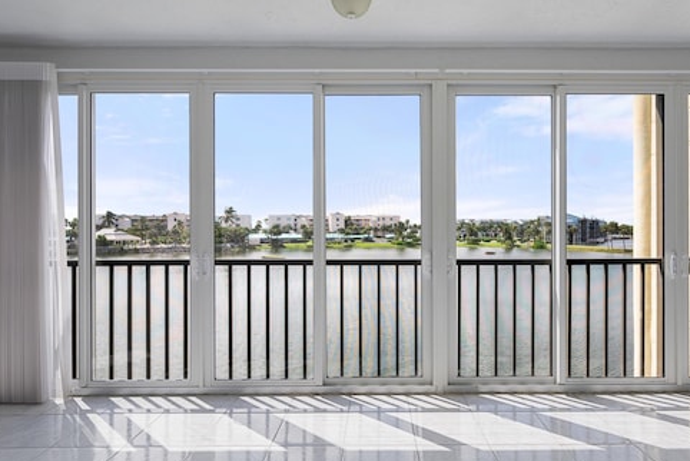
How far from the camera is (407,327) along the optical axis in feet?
13.6

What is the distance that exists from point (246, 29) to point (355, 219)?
151 cm

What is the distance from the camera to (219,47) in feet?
12.9

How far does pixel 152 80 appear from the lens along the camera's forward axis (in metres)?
4.04

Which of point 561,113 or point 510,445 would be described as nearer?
point 510,445

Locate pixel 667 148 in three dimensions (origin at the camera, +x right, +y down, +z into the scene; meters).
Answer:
(2.41, -0.61, 3.84)

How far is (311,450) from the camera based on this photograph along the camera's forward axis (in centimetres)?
289

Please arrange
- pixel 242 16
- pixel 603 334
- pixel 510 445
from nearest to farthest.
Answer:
pixel 510 445 → pixel 242 16 → pixel 603 334

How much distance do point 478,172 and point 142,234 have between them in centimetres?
257

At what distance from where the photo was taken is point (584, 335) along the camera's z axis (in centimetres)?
404

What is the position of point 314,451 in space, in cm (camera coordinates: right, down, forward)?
(-16, 120, 287)

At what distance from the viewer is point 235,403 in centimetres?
376

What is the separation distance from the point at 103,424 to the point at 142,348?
0.85 meters

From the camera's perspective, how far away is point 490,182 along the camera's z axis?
397 centimetres

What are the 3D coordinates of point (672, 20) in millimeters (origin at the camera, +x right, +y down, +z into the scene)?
(2099, -1345, 3323)

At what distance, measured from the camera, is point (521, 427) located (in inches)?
123

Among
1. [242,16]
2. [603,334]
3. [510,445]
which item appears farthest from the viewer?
[603,334]

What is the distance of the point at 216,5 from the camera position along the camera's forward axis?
331cm

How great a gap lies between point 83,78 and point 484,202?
10.1ft

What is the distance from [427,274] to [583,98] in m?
1.77

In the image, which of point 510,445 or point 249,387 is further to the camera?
point 249,387

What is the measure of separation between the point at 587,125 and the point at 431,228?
1416 mm
